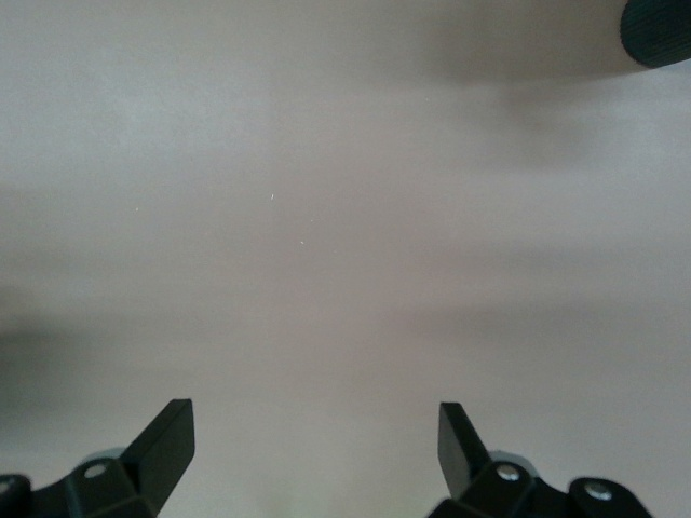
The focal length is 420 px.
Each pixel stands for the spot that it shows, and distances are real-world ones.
dist the spot at (395, 234) to the spot at (233, 397): 0.319 meters
camera range to the spot at (231, 22): 0.473 meters
the spot at (125, 267) ↔ the spot at (418, 328) distance: 0.392 meters
Distance (the spot at (606, 480), the spot at (231, 22)): 0.533 meters
greater camera distance (the spot at (233, 397), the spot at (461, 32)): The spot at (233, 397)
